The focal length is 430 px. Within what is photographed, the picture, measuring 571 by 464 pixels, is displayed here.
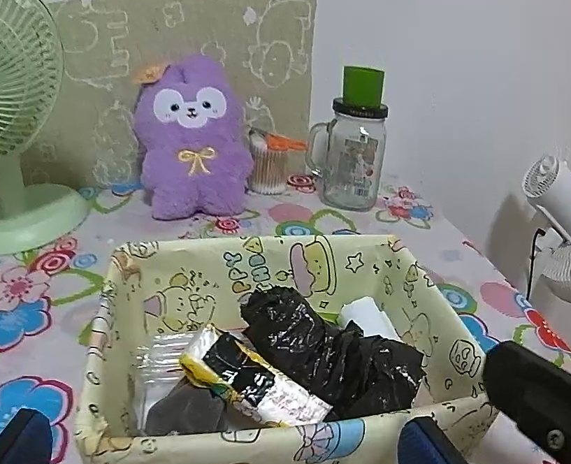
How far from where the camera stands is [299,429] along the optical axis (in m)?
0.151

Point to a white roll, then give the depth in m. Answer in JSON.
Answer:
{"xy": [369, 318], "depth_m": 0.272}

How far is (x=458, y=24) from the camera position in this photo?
639 mm

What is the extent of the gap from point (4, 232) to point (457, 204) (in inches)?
30.26

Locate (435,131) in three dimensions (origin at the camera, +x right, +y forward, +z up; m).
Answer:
(0.269, 0.721, 0.183)

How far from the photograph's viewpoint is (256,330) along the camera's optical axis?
0.230 meters

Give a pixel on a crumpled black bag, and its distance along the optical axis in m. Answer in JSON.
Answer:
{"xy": [330, 356], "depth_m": 0.218}

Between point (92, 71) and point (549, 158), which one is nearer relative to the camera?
point (92, 71)

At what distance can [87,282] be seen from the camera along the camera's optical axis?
1.276ft

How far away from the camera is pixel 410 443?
98 mm

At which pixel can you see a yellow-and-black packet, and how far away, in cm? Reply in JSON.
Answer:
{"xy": [254, 377], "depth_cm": 18.6}

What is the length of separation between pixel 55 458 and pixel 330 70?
607 millimetres

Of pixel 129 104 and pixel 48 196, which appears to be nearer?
pixel 48 196

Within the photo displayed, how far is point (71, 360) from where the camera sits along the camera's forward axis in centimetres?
29.4

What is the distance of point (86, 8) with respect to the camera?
1.606 ft

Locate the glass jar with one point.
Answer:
(351,154)

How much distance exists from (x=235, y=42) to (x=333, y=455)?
0.559 metres

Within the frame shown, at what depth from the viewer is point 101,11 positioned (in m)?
0.498

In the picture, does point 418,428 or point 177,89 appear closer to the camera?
point 418,428

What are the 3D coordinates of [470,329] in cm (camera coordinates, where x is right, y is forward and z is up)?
(17.7, 37.3, -8.5)

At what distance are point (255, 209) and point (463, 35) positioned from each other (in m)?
0.486
